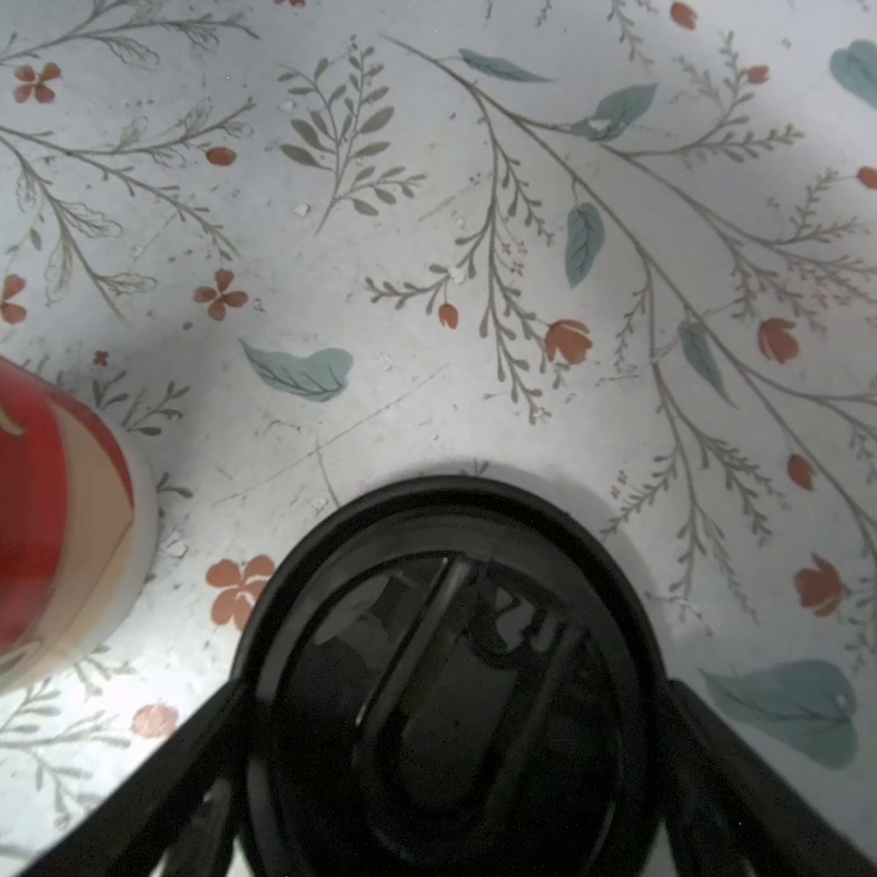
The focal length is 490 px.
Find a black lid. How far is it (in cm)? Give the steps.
Pixel: (450, 665)
Edge pixels: (240, 676), (662, 676)
Apparent span = 662 - 240 = 422 px
Real span ~ 8.4 cm
Distance = focal length * real span / apparent span = 490 * 8.4 / 422 = 9.8 cm
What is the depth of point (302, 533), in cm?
11.3
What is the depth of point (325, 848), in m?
0.090
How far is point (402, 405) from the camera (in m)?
0.121
